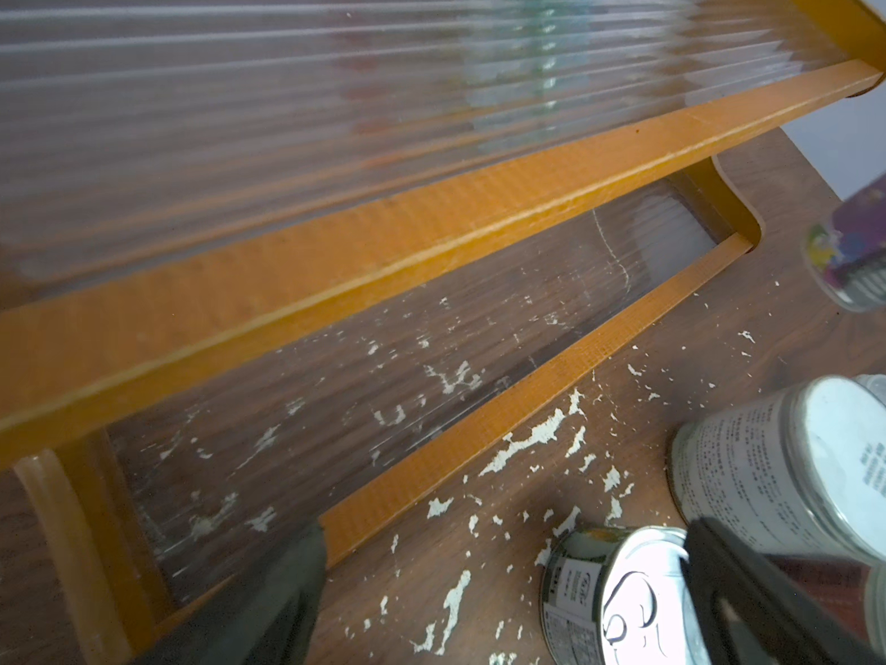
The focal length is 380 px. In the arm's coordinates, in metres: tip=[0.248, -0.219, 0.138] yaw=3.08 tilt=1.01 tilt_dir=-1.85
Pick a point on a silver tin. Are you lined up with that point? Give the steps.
Silver tin: pixel (617, 612)
Where the gripper would land, going straight down: (425, 543)
Offset right in the picture ≈ 0.074 m
Offset up in the picture ≈ -0.025 m
Picture right, in the arm's axes = (cos(yaw), sin(yaw)) = (cos(3.08), sin(3.08)) = (-0.998, 0.062)
Picture up, in the arm's axes = (-sin(yaw), cos(yaw)) = (-0.062, -0.998)
Move = offset right * picture right + offset up * picture up = 0.074 * (-0.998, 0.062) + (-0.025) * (-0.062, -0.998) = (-0.072, 0.030) m
Target = tip + move = (0.248, -0.219) + (-0.072, 0.030) = (0.176, -0.189) m
Length of the move = sqrt((-0.072)^2 + 0.030^2) = 0.078 m
Lined up (within 0.02 m)? 0.078 >= 0.02, so no
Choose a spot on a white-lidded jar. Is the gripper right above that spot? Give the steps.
White-lidded jar: pixel (801, 466)
Where the gripper would land, going straight down: (425, 543)
Offset right in the picture ≈ 0.165 m
Offset up in the picture ≈ 0.029 m
Picture right, in the arm's axes = (cos(yaw), sin(yaw)) = (cos(3.08), sin(3.08)) = (-0.998, 0.062)
Picture up, in the arm's axes = (-sin(yaw), cos(yaw)) = (-0.062, -0.998)
Move = offset right * picture right + offset up * picture up = 0.165 * (-0.998, 0.062) + 0.029 * (-0.062, -0.998) = (-0.166, -0.019) m
Target = tip + move = (0.248, -0.219) + (-0.166, -0.019) = (0.082, -0.238) m
Length of the move = sqrt((-0.166)^2 + (-0.019)^2) = 0.167 m
Lined up (within 0.02 m)? 0.167 >= 0.02, so no
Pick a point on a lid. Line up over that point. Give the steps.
Lid: pixel (865, 471)
Where the gripper would land, going straight down: (425, 543)
Offset right in the picture ≈ 0.197 m
Offset up in the picture ≈ 0.027 m
Picture right, in the arm's axes = (cos(yaw), sin(yaw)) = (cos(3.08), sin(3.08)) = (-0.998, 0.062)
Picture up, in the arm's axes = (-sin(yaw), cos(yaw)) = (-0.062, -0.998)
Move = offset right * picture right + offset up * picture up = 0.197 * (-0.998, 0.062) + 0.027 * (-0.062, -0.998) = (-0.198, -0.015) m
Target = tip + move = (0.248, -0.219) + (-0.198, -0.015) = (0.050, -0.234) m
Length of the move = sqrt((-0.198)^2 + (-0.015)^2) = 0.199 m
Lined up before the move (within 0.02 m)? 0.199 >= 0.02, so no
